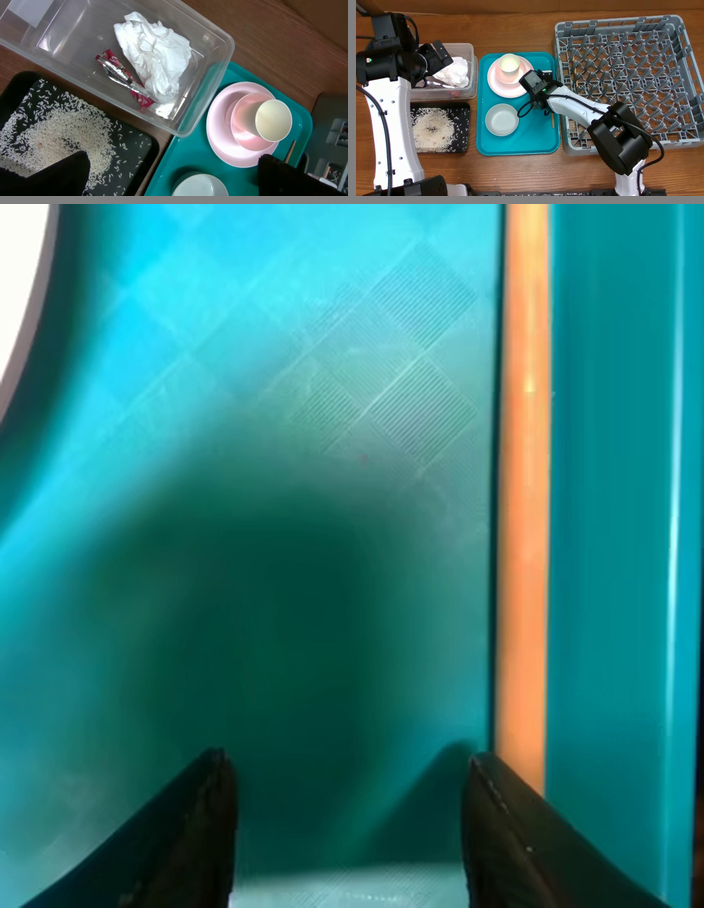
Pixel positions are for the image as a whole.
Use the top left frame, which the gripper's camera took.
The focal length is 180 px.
The breadth of the crumpled napkin seen at (155, 54) is about 14.0 centimeters.
The range from the camera to the red wrapper seen at (122, 76) is 30.2 centimeters.
Between the pale-pink plate seen at (217, 136) and the crumpled napkin seen at (155, 54), the object deeper in the scene is the pale-pink plate.
